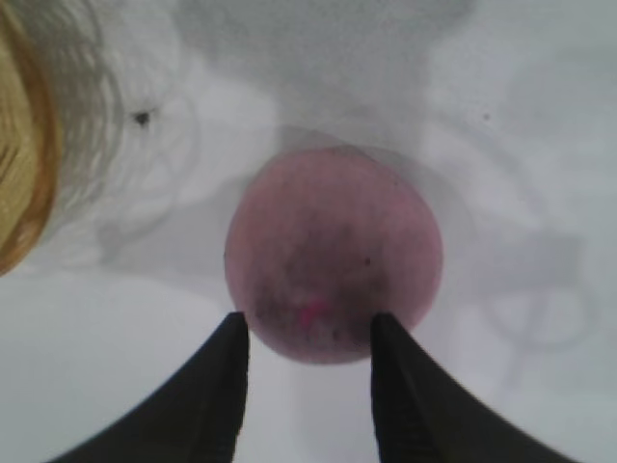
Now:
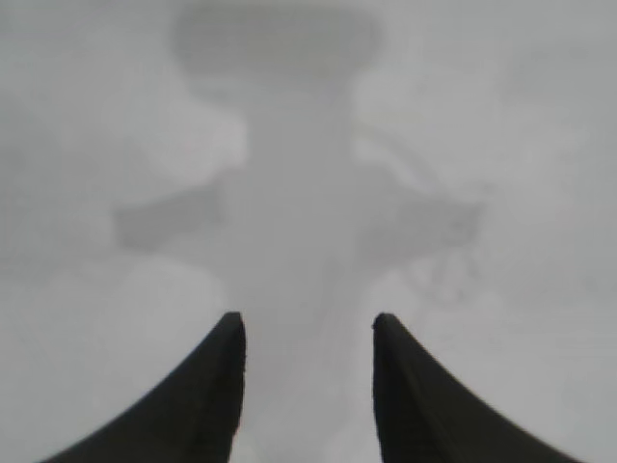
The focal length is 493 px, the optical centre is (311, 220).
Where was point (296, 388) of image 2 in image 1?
out of view
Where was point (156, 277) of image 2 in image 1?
[523, 176]
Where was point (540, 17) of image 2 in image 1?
out of view
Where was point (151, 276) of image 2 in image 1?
[517, 173]
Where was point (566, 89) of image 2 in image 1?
out of view
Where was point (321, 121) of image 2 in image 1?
out of view
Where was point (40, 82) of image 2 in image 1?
out of view
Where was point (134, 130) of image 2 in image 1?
out of view
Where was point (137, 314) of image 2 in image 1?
[474, 225]
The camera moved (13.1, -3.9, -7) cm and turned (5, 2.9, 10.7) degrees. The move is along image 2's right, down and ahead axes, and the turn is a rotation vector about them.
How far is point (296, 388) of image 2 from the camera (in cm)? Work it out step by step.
Match in image 1: out of view, so can't triangulate
Depth by eye: about 25.9 cm
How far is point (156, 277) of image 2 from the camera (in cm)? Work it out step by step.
Match in image 1: (523, 176)
Lens distortion: small
Without the rotation = (523, 176) rotated by (-5, -2.9, -10.7) degrees = (485, 184)
Disparity in x = 485 - 156 = 329 px
Pixels from centre = 485 - 311 = 174 px
Depth = (focal length * move right - pixels from centre * move ahead) / disparity = (493 * 13.1 - 174 * (-7)) / 329 = (6458.3 - (-1218)) / 329 = 7676.3 / 329 = 23.3 cm
